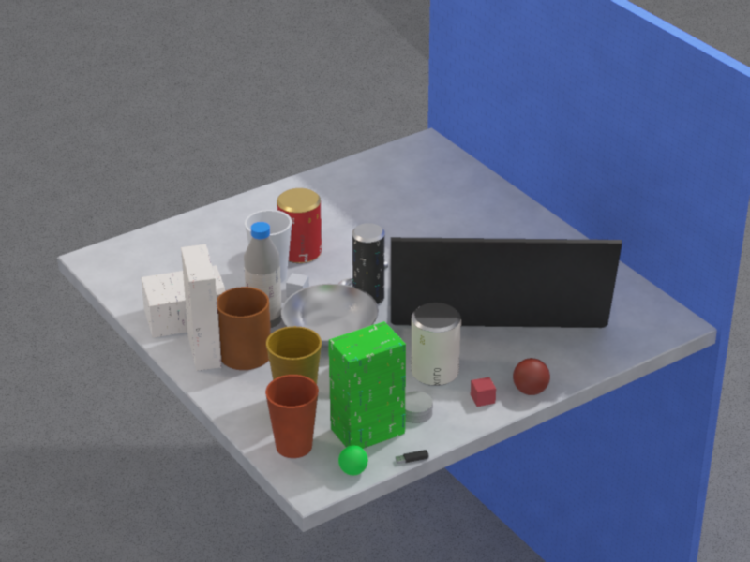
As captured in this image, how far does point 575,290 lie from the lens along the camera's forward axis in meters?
2.678

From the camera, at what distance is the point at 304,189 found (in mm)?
2897

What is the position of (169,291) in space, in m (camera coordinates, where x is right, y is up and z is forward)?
(-0.327, -0.017, 2.733)

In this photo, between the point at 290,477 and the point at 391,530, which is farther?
the point at 391,530

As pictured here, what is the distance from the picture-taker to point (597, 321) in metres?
2.744

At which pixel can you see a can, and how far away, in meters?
(303, 223), 2.861 meters

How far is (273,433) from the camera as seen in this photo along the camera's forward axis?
98.18 inches

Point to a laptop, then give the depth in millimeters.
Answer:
[506, 280], 2660 millimeters

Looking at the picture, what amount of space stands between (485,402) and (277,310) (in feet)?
1.259

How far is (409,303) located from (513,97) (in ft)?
1.672

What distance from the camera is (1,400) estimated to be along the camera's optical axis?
12.773 ft

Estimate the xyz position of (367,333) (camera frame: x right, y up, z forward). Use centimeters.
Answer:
(-1.1, -7.6, 246.7)

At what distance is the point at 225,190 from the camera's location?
182.26 inches

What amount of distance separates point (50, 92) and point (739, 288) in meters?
2.118

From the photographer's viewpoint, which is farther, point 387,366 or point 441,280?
point 441,280

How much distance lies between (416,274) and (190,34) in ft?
9.564

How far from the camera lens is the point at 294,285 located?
281.1 centimetres

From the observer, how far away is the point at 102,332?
161.64 inches
